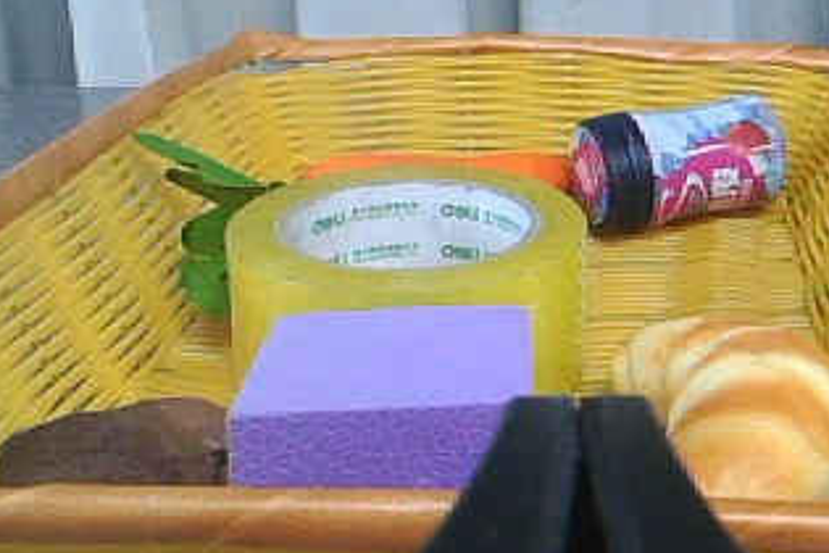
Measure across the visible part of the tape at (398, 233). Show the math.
True size ≈ 9.9 cm
Edge pixels: (231, 266), (580, 284)
Apparent size = √((580 − 231)² + (284 − 266)²) = 349 px
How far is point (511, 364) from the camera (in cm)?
26.8
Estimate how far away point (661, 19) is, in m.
0.714
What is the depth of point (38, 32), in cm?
75.5
